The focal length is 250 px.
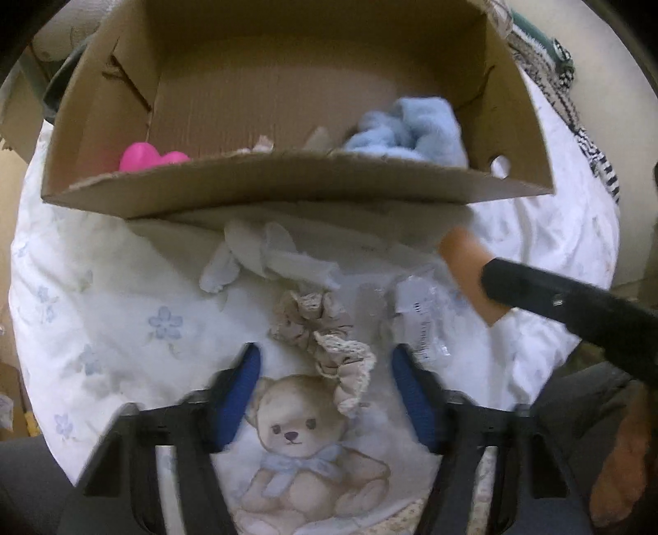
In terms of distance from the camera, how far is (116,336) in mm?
118

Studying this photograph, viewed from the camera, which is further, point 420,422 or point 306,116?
point 306,116

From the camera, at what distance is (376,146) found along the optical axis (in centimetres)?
14.3

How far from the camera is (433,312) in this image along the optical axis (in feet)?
0.544

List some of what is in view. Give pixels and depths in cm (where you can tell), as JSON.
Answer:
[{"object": "label", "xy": [419, 312], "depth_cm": 16.0}, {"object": "pink heart toy", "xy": [152, 158], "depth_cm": 11.2}, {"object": "blue fluffy cloth", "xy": [411, 131], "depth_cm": 14.7}, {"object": "cardboard box", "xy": [288, 187]}, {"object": "beige lace scrunchie", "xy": [325, 333]}, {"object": "white cloth", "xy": [262, 255], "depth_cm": 12.8}]

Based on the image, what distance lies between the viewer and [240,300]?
143 millimetres

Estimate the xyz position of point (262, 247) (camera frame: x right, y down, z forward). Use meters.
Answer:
(-0.032, -0.017, 0.127)

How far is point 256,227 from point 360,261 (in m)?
0.069

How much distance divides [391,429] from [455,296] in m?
0.109

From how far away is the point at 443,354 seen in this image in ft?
0.535

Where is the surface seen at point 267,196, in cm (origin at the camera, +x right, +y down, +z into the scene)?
(-3.3, -4.7, 13.5)

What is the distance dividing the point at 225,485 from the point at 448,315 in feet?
0.642

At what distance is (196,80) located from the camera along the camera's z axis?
141 mm

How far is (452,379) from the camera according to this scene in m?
0.161

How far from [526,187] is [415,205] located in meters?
0.090

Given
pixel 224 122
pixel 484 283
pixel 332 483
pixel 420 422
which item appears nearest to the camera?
pixel 420 422

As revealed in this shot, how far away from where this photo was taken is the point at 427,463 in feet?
0.471

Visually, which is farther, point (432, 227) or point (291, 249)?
point (432, 227)
